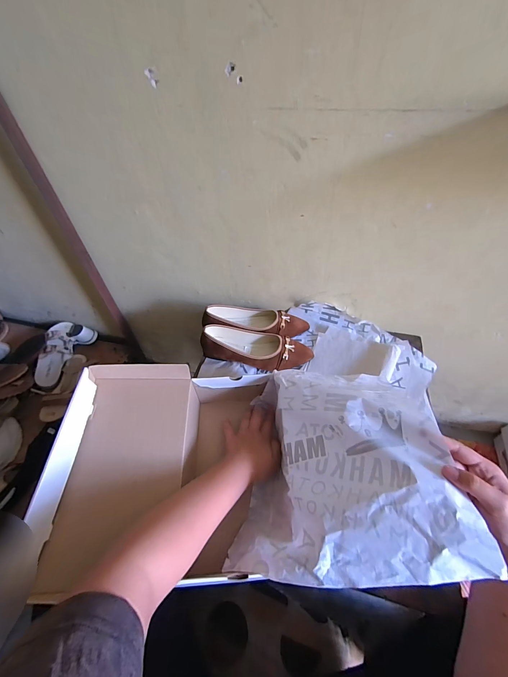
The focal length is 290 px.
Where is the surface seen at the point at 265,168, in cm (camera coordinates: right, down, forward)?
(2.0, -29.5, 49.7)

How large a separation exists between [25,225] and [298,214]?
0.740m

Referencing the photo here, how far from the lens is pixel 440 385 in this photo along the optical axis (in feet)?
2.639

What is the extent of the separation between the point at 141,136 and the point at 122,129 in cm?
3.9

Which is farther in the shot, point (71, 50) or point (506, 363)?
point (506, 363)

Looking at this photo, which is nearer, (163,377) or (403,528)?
(403,528)

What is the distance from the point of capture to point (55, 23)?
424 millimetres

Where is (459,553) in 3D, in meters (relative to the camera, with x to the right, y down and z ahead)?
(0.199, 0.208, 0.278)

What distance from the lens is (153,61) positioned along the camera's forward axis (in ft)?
1.401

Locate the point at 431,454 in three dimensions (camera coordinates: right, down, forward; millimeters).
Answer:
(210, 138, 338)

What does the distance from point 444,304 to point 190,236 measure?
1.848ft

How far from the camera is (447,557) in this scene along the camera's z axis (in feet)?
0.918

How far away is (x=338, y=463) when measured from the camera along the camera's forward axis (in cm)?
37.5

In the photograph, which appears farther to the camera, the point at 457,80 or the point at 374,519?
the point at 457,80

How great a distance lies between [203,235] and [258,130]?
23.2 centimetres

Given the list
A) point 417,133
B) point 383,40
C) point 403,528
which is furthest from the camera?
point 417,133

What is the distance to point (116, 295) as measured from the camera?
0.864 m

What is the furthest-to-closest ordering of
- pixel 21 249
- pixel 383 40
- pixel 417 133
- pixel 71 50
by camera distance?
1. pixel 21 249
2. pixel 71 50
3. pixel 417 133
4. pixel 383 40

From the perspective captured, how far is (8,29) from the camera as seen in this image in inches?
17.50

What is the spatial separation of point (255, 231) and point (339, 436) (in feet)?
1.372

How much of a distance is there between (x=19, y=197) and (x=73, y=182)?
21.8cm

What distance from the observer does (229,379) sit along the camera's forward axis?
1.701 feet

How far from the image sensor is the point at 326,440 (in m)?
0.404
